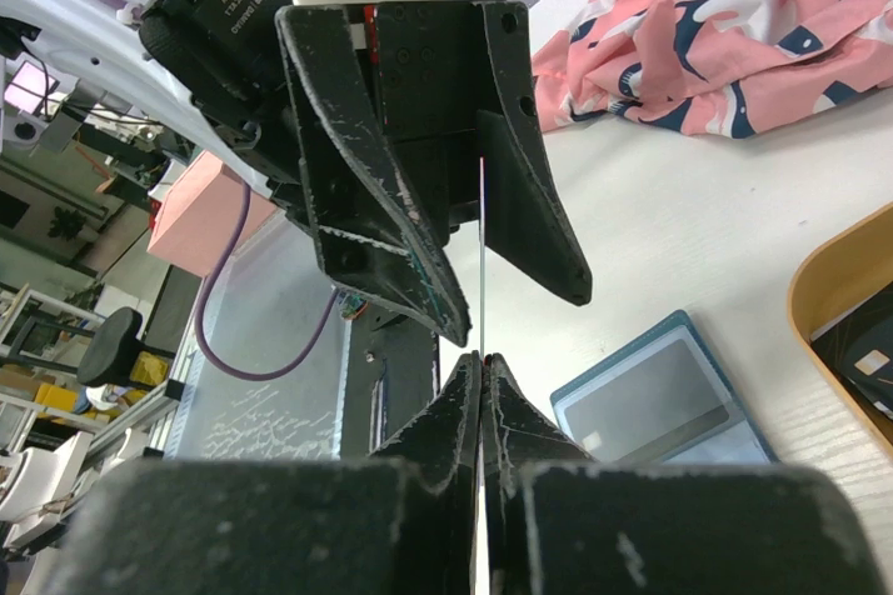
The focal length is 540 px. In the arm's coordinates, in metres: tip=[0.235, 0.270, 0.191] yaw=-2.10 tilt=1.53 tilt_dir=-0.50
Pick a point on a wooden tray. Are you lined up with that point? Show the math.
Wooden tray: at (856, 263)
Where the gripper would land, going straight down: (709, 509)
Offset right in the image ~ 0.102 m
Offset up in the image ~ 0.090 m
Image right, in the arm's axes = (cos(yaw), sin(yaw)) = (cos(-2.10), sin(-2.10)) = (-0.505, -0.863)
Image up, in the arm's axes = (-sin(yaw), cos(yaw)) = (0.863, -0.505)
Move = offset right * image right + offset up * image up = 0.102 * (-0.505, -0.863) + 0.090 * (0.863, -0.505) = (0.026, -0.133) m
New position = tip + move = (0.235, 0.270) + (0.026, -0.133) = (0.261, 0.137) m
Distance to move = sqrt(0.026**2 + (-0.133)**2) = 0.136 m
Lined up (within 0.02 m)? 0.136 >= 0.02, so no
